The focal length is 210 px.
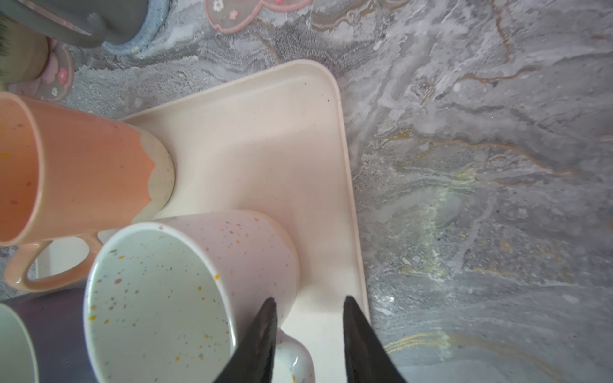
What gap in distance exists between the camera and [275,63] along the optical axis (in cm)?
18.7

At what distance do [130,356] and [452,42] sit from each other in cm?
26.6

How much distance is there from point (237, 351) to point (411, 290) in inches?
5.16

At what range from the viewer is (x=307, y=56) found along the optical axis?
0.179 meters

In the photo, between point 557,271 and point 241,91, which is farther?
point 241,91

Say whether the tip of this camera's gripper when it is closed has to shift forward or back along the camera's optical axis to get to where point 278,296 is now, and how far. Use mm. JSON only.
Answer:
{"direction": "forward", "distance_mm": 28}

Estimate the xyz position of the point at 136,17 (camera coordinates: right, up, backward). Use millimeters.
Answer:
(-174, 160, -218)

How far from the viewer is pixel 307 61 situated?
0.163 m

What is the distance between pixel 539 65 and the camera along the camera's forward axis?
13.5 centimetres

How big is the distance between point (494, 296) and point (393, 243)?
6.7 centimetres

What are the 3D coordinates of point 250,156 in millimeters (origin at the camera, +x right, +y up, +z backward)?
(-50, 25, -189)

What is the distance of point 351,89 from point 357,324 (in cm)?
14.9

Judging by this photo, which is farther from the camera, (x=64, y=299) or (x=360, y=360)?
(x=64, y=299)

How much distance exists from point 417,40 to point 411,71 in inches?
0.84

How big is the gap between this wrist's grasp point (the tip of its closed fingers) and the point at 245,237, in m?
0.047

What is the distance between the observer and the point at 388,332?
157mm

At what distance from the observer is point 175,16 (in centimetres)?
22.0

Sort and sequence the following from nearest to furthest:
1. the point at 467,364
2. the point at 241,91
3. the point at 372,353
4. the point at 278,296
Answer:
the point at 372,353
the point at 278,296
the point at 467,364
the point at 241,91

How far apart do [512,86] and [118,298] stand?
0.261 meters

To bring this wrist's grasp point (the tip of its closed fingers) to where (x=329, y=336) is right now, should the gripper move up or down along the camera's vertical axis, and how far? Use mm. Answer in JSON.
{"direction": "down", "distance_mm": 58}

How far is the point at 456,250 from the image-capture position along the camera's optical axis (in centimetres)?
14.6

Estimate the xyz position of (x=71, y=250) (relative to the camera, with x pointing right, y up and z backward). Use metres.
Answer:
(-0.284, -0.072, -0.257)

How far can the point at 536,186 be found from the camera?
134 mm

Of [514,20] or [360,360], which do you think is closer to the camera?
[360,360]

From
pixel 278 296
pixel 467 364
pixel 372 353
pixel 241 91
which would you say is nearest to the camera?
pixel 372 353

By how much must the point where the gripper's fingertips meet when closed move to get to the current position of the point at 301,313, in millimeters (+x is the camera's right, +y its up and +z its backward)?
(-5, -45, -79)

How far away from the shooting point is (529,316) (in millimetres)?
134
